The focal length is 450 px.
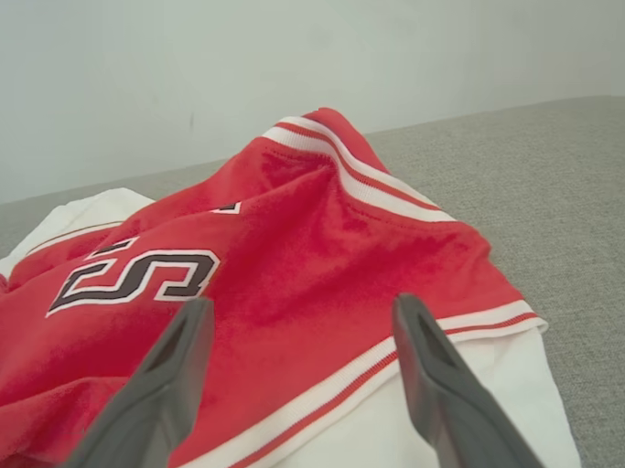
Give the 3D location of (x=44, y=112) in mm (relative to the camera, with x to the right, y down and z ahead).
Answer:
(-319, -143, 561)

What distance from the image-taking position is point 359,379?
0.167 metres

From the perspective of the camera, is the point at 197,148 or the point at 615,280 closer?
the point at 615,280

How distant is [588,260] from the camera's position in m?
0.212

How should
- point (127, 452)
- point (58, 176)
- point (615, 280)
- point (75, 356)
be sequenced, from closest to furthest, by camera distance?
point (127, 452)
point (75, 356)
point (615, 280)
point (58, 176)

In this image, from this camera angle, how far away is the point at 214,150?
0.587 metres

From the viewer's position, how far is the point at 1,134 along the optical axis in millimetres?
572

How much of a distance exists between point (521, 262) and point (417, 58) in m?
0.390

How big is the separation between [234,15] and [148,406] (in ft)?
1.704

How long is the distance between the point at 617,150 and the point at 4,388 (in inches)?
14.69

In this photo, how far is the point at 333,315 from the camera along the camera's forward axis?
194 millimetres

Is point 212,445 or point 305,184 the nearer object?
point 212,445

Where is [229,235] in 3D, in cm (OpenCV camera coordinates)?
(-3.5, 0.1, 19.6)

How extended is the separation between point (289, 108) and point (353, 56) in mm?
93

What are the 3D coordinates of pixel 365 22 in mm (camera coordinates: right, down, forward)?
(59, -229, 526)

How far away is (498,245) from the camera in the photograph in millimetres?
230

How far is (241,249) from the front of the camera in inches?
7.74

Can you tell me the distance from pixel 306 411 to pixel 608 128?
0.332 m

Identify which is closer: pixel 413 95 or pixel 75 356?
pixel 75 356

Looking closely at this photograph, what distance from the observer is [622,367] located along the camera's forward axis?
16.0 centimetres

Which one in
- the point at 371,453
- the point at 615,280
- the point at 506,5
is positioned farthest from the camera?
the point at 506,5

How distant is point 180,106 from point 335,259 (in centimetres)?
42.8

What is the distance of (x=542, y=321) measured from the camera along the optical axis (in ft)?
0.593
